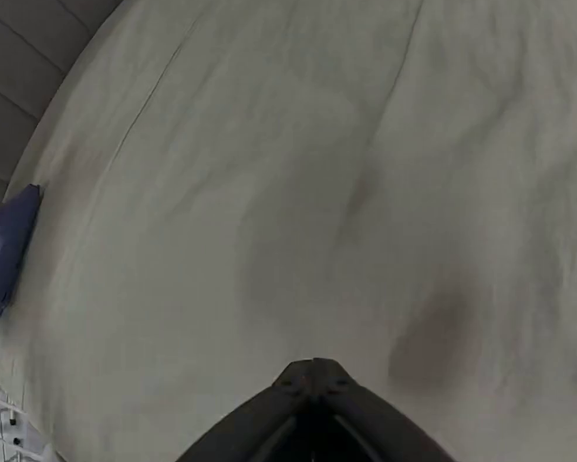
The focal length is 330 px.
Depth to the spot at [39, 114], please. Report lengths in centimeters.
62.9 cm
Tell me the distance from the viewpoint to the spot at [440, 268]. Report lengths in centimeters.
13.5 cm
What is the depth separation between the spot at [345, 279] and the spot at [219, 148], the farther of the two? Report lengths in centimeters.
7.6 cm
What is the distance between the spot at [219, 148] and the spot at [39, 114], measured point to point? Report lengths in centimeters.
71.7 cm
